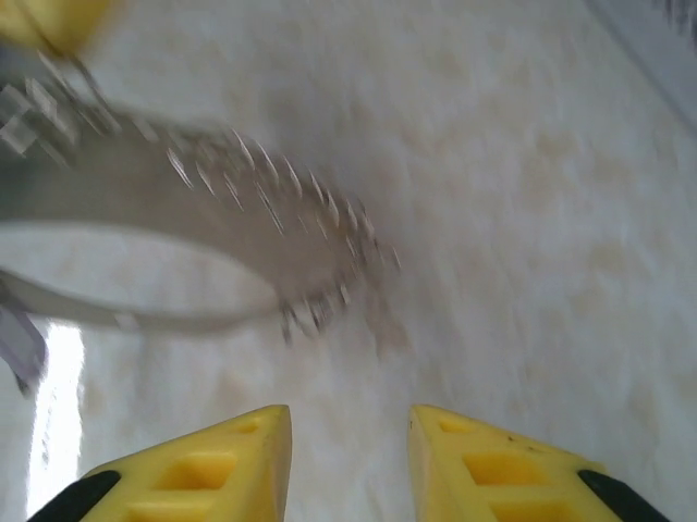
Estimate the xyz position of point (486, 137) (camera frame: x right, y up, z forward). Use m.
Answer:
(0.139, 0.129, 0.431)

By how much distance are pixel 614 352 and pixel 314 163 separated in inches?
11.36

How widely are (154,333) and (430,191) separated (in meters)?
0.251

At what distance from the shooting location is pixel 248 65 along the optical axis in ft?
1.394

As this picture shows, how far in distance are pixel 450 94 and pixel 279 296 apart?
0.982 ft

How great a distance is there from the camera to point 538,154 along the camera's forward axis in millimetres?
431

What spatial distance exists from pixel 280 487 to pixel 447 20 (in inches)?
22.92

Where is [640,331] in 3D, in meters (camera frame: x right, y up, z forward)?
(0.238, -0.054, 0.346)

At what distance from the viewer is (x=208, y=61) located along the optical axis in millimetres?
417

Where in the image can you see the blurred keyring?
(218, 218)

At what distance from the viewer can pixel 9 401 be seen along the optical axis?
0.246 meters

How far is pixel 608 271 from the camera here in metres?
0.371

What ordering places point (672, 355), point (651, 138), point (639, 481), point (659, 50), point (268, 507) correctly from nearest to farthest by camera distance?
point (268, 507), point (639, 481), point (672, 355), point (651, 138), point (659, 50)

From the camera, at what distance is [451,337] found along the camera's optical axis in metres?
0.314

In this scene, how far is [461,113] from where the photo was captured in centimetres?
44.3

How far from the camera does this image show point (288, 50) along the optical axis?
44.7 centimetres

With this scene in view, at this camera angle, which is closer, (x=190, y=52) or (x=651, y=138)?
(x=190, y=52)

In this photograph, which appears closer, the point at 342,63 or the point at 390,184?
the point at 390,184
